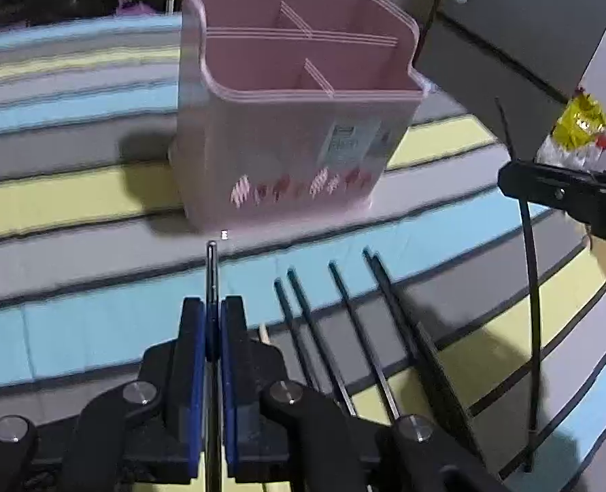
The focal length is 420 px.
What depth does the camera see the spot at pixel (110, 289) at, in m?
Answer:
~0.224 m
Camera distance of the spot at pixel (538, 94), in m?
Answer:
~1.032 m
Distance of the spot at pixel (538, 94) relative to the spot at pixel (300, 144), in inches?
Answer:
~44.3 in
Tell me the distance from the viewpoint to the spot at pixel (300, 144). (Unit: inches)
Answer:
~9.4 in
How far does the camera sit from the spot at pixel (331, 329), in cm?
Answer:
~25.4 cm
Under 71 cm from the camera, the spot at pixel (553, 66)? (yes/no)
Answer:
no
